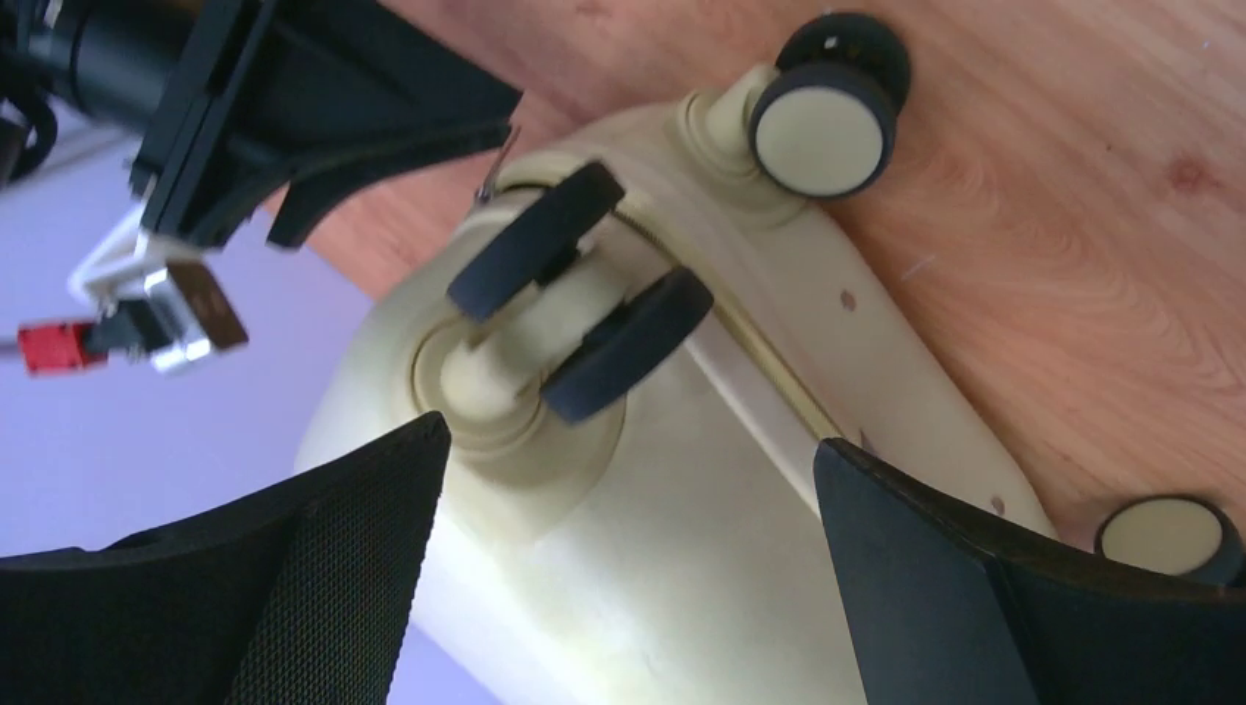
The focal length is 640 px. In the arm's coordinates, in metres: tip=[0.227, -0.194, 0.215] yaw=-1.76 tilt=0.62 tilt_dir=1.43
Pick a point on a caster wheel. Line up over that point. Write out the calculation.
Caster wheel: at (529, 253)
Going straight down, the gripper lands at: (888, 140)
Gap right in the image ≈ -0.041 m
Gap up in the image ≈ 0.024 m (measured in the arm's xy plane; from this camera angle, the point appears below the landing spot)
Image right, in the arm's axes = (cos(yaw), sin(yaw)) = (cos(-1.76), sin(-1.76)) = (-0.188, -0.982)
Image up, in the arm's axes = (-sin(yaw), cos(yaw)) = (0.982, -0.188)
Move = gap right × image right + gap up × image up = -0.041 × (-0.188, -0.982) + 0.024 × (0.982, -0.188) = (0.031, 0.036) m
New position = tip + move = (0.227, -0.194) + (0.031, 0.036) = (0.258, -0.158) m
Length of the move = √(0.031² + 0.036²) = 0.048 m
Lined up before the move (within 0.02 m)? 0.048 ≥ 0.02, so no
